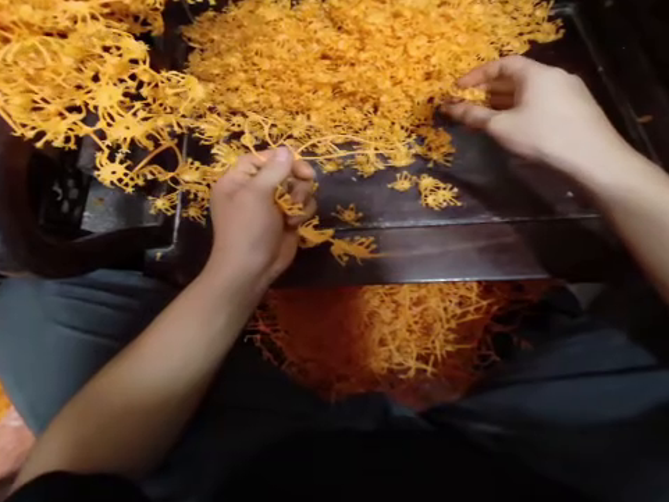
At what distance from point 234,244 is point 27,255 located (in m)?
0.128

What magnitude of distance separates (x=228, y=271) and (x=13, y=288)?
0.222 m

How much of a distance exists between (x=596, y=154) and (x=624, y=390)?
0.240 meters

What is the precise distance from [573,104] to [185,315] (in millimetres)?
317

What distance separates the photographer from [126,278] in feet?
1.350

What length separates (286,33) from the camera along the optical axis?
478 millimetres

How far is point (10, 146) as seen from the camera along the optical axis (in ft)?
0.777

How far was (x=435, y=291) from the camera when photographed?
608mm

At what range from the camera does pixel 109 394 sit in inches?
11.87

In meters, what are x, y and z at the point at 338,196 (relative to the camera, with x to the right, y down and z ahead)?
(0.003, -0.081, 0.483)

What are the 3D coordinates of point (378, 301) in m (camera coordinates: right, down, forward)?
(0.053, 0.081, 0.601)

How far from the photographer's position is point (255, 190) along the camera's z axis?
29.7 centimetres

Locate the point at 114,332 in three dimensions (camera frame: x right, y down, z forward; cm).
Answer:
(-18.3, 8.7, 36.8)

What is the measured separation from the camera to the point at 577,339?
40.6cm

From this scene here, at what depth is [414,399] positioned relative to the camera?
0.671 metres

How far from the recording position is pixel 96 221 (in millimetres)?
846
